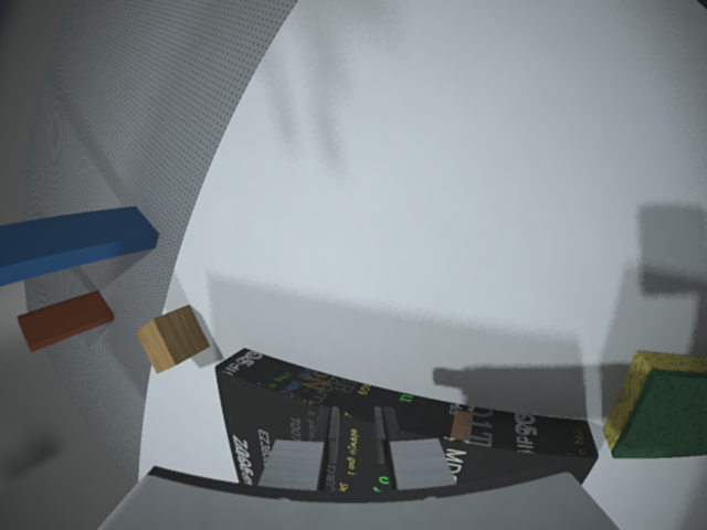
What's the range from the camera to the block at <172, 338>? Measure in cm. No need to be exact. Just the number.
21

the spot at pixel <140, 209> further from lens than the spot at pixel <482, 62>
Yes

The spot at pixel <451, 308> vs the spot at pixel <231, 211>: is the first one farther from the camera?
No

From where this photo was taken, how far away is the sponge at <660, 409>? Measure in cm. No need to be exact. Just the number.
10

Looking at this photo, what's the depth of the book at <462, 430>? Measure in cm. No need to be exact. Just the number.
15

